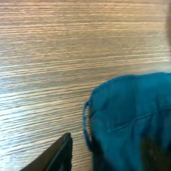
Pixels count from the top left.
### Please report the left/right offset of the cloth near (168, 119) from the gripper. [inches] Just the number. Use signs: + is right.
+2.5

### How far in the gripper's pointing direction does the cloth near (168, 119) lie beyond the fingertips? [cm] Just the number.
5.3

